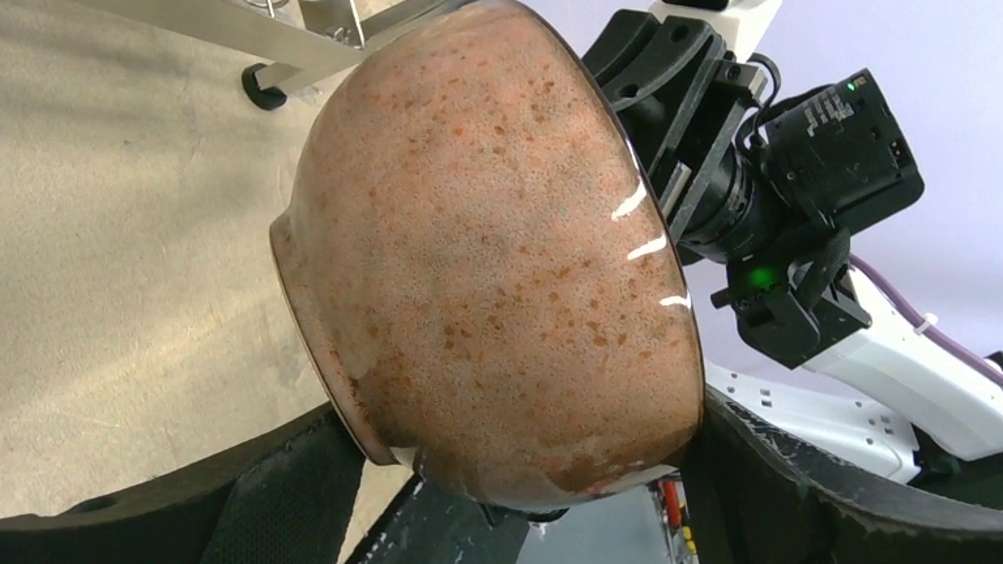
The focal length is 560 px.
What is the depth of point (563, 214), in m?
0.096
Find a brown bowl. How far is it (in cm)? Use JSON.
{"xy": [481, 273], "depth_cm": 9.7}
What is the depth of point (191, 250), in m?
0.248
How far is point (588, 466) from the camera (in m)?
0.109
